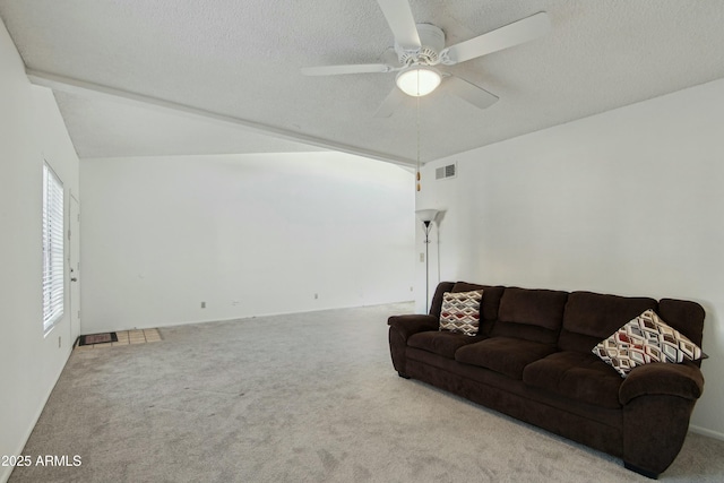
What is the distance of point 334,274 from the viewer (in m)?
8.06

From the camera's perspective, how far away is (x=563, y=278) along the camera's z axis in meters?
3.68

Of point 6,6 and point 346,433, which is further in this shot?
point 346,433

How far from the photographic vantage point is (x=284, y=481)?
2150mm

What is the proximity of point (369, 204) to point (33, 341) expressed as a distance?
6421 millimetres

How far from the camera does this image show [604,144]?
3373mm

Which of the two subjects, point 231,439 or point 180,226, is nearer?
point 231,439

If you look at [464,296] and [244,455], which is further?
[464,296]

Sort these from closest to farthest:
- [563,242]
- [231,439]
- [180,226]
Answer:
[231,439]
[563,242]
[180,226]

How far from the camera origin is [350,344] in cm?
515

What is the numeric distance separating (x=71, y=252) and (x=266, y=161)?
3.41 m

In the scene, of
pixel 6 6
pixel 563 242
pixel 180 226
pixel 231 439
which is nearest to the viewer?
pixel 6 6

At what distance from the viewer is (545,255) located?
3.83 metres

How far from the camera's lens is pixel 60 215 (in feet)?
13.8

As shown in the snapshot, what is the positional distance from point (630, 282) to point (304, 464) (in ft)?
9.21

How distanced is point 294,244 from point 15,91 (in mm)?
5351

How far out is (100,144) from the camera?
519 cm

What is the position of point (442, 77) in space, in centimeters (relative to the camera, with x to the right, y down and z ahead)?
(50, -102, 248)

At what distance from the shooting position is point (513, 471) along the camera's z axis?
2234 millimetres

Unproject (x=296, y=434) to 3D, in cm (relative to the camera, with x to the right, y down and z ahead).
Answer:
(-44, 130, 267)

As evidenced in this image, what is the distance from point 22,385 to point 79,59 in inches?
82.1

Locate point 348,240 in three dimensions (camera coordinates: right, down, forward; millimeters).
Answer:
(-270, -23, 8242)

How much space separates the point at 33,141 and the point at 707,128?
4.78m
